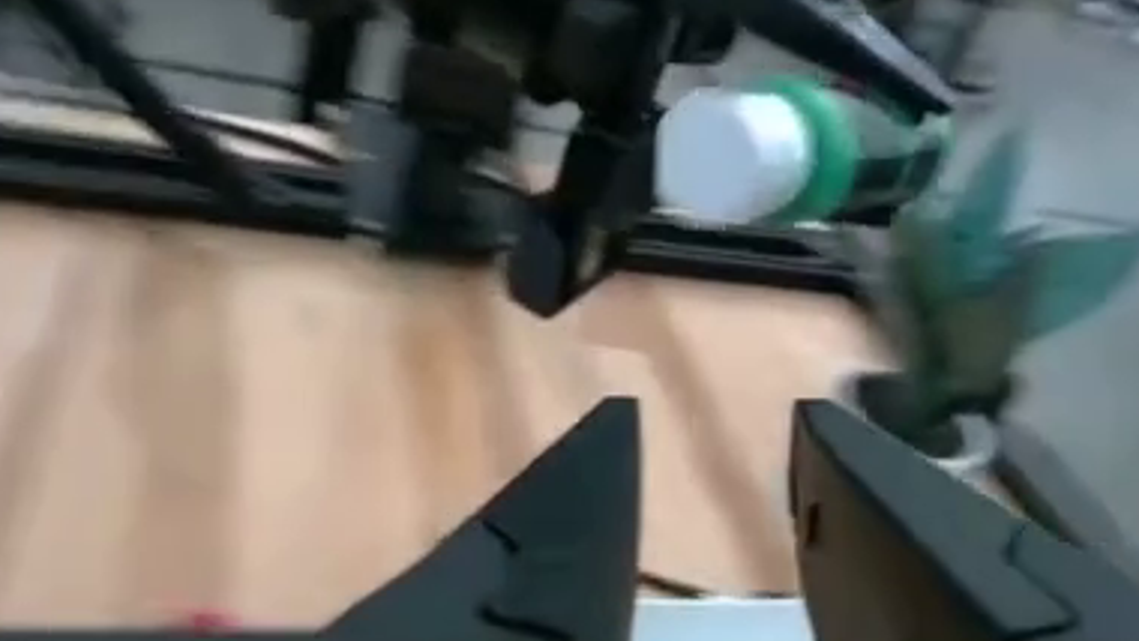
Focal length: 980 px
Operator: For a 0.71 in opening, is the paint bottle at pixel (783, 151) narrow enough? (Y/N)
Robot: N.
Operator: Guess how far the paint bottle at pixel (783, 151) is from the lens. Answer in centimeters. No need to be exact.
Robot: About 24 cm.
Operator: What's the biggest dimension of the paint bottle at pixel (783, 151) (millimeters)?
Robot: About 79 mm.
